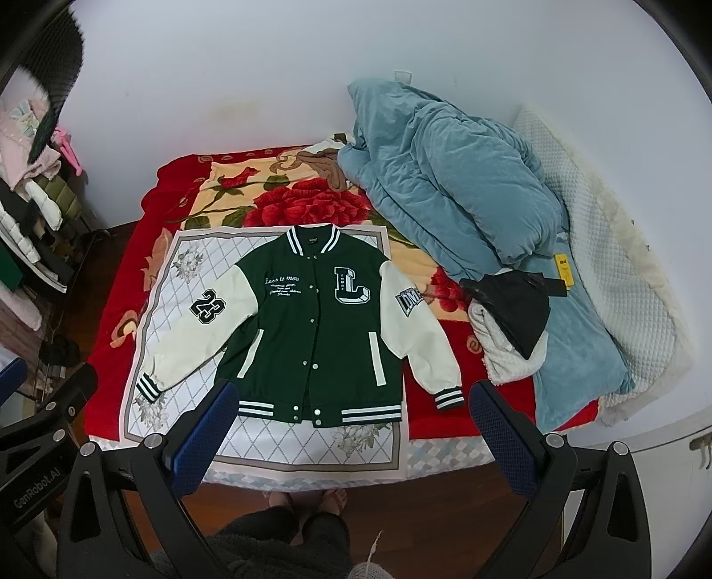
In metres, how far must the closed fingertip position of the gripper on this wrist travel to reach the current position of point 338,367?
0.59

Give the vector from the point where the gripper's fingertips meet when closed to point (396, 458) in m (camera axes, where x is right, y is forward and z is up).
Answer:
(0.104, 0.475, -0.362)

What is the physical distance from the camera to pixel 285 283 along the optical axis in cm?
82.2

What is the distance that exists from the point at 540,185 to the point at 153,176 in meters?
1.97

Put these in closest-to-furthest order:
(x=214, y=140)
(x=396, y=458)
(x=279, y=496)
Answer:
1. (x=396, y=458)
2. (x=279, y=496)
3. (x=214, y=140)

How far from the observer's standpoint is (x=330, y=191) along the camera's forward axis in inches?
42.40

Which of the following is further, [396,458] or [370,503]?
[370,503]

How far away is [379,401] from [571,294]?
844 mm

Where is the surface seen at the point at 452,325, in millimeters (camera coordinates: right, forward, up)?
(300, 803, -76)

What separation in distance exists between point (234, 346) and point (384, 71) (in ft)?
4.28

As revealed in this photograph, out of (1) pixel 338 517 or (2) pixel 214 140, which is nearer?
(1) pixel 338 517

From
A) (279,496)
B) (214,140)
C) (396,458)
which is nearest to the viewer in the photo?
(396,458)

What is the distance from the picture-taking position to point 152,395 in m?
0.60

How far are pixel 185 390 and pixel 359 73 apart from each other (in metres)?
1.43

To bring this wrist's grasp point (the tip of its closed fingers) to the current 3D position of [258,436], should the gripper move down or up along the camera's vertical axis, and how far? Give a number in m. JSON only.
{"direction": "down", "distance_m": 0.300}

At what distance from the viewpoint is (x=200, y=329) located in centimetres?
73.1

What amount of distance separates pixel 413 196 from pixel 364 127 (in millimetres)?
386

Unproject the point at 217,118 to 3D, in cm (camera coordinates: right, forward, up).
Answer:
(-70.2, 103.3, 92.7)

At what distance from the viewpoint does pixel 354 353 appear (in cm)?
72.3

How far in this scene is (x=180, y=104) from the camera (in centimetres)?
89.4

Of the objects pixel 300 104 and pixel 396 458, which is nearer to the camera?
pixel 396 458

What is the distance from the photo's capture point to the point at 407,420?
2.111 ft

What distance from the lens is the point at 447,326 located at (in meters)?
0.80

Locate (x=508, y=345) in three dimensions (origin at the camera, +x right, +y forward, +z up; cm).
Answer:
(45.3, 70.9, -13.3)

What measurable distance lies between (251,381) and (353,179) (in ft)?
2.81

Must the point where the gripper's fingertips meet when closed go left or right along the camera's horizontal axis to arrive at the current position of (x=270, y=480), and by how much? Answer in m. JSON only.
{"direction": "left", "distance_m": 0.219}

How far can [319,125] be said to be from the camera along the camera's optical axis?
3.878 ft
